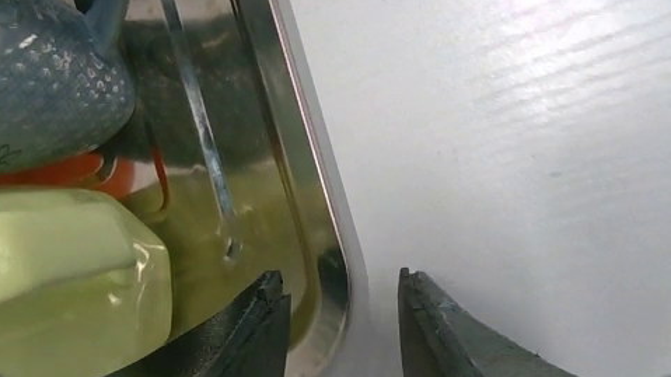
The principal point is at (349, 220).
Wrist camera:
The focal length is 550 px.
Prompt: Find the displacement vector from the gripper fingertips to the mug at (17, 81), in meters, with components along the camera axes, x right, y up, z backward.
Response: (-0.083, 0.052, 0.011)

